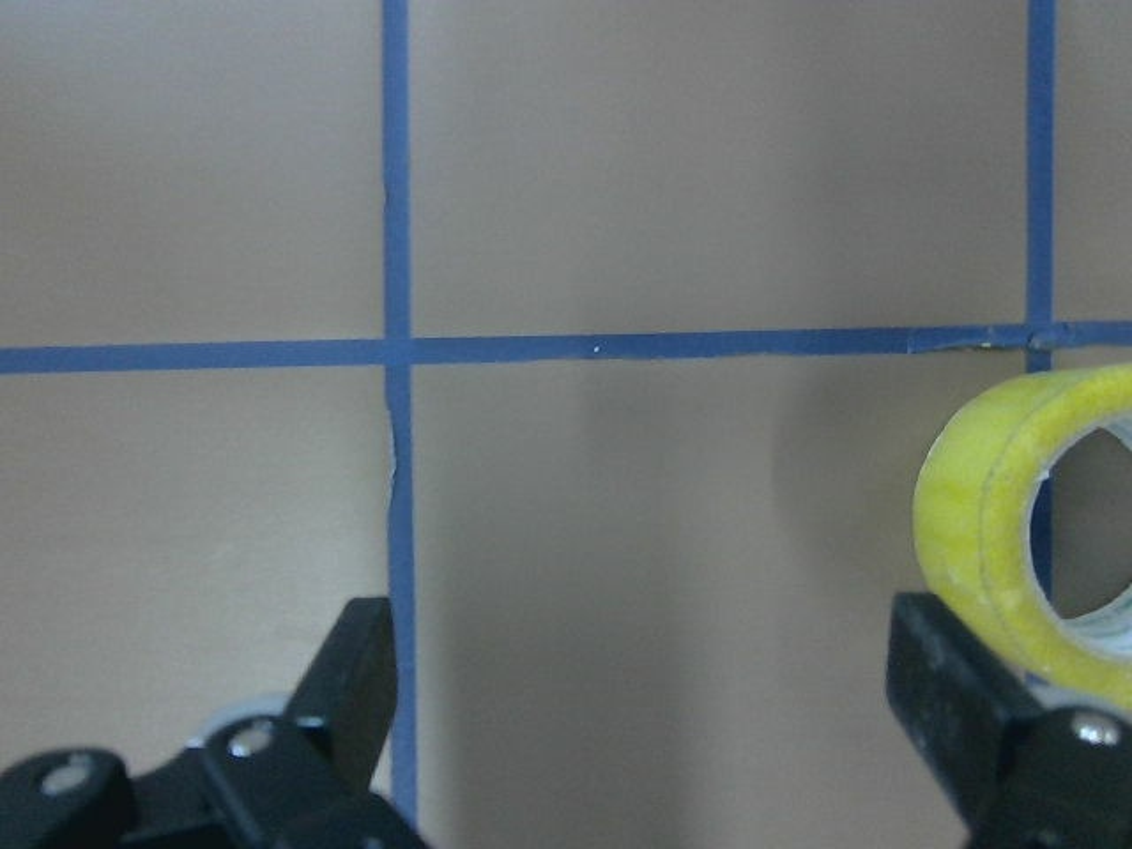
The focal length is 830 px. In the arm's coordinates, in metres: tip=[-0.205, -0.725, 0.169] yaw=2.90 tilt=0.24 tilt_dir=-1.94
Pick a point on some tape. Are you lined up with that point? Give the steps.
Tape: pixel (1000, 446)
Going straight down, the gripper lands at: (608, 533)
Error right in the image: about 0.127 m
Error up in the image: about 0.032 m
Image right, in the arm's axes = (cos(yaw), sin(yaw)) = (cos(2.90), sin(2.90)) = (-0.971, 0.239)
Image up, in the arm's axes = (-sin(yaw), cos(yaw)) = (-0.239, -0.971)
Move = error right * image right + error up * image up = 0.127 * (-0.971, 0.239) + 0.032 * (-0.239, -0.971) = (-0.131, -0.001) m
Target = tip + move = (-0.205, -0.725) + (-0.131, -0.001) = (-0.336, -0.726) m
Distance to move = sqrt((-0.131)^2 + (-0.001)^2) = 0.131 m
Lined up (within 0.02 m)? 0.131 >= 0.02, so no
